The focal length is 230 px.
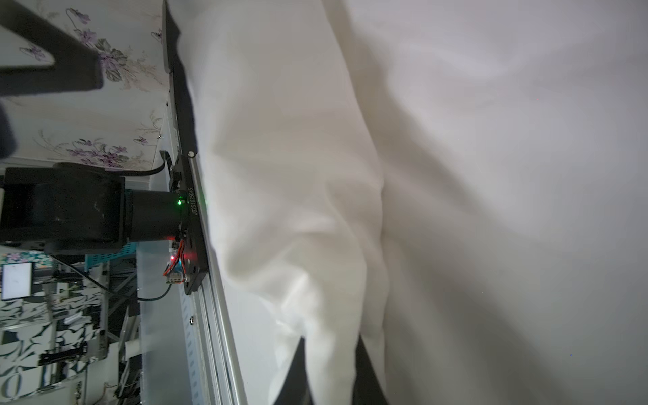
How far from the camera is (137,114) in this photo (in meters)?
0.489

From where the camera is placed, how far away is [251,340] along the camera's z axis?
0.181 metres

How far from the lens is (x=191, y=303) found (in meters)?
0.274

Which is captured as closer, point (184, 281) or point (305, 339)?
point (305, 339)

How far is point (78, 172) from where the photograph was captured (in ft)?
0.779

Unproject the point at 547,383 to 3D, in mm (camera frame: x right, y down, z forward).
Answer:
(62, 48, 64)

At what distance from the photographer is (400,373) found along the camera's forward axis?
9.4 centimetres

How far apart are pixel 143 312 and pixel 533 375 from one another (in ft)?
2.089

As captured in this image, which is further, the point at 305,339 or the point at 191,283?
the point at 191,283

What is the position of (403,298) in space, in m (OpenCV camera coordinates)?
(0.032, 0.037, 0.093)

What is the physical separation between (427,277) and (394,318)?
0.022 m

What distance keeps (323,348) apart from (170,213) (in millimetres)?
290

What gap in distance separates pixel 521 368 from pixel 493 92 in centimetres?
7.6

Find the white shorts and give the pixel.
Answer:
[280,175]

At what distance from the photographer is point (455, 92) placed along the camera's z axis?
0.229ft

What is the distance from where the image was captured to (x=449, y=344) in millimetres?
82

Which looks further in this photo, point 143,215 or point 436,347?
point 143,215

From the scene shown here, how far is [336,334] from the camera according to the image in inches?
2.84
